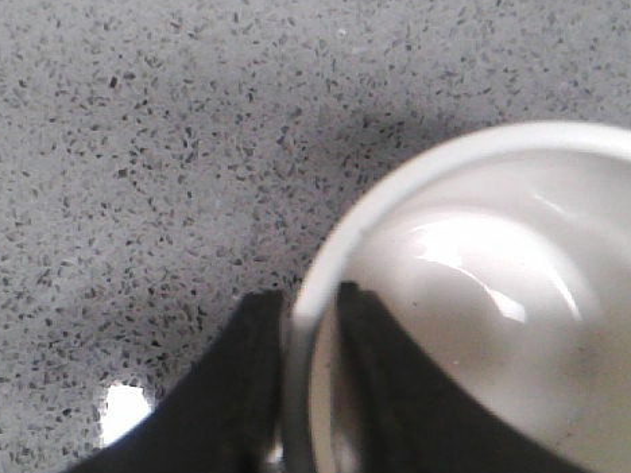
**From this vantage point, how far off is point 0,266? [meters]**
Maybe 0.196 meters.

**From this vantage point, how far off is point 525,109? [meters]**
Maybe 0.200 meters.

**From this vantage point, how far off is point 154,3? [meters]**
Maybe 0.202 meters.

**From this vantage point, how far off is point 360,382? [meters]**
Maybe 0.093 meters.

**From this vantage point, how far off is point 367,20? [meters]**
Maybe 0.202 meters.

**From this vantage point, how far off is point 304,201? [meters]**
Maybe 0.198 meters.

